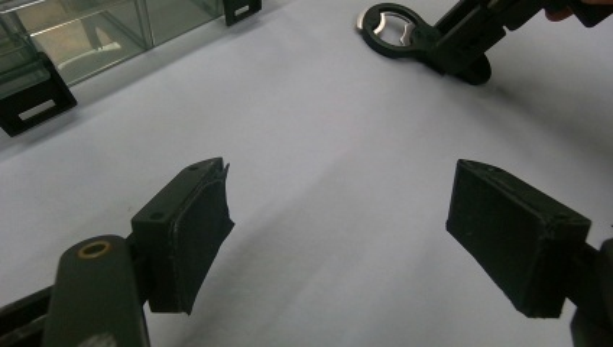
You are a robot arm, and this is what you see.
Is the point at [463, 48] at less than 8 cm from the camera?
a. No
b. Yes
a. No

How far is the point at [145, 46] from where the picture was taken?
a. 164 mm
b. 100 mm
a. 164 mm

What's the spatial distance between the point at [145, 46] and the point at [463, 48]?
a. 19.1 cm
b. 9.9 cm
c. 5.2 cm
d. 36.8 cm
a. 19.1 cm

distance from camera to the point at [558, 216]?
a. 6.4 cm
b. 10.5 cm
a. 6.4 cm

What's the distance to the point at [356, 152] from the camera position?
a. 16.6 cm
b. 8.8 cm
a. 16.6 cm

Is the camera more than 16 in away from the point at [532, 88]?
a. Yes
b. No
b. No

